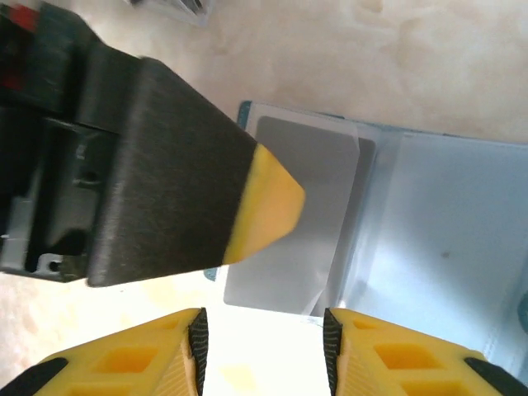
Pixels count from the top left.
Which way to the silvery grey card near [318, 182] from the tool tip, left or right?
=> Right.
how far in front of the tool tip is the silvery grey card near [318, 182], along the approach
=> 7.7 centimetres.
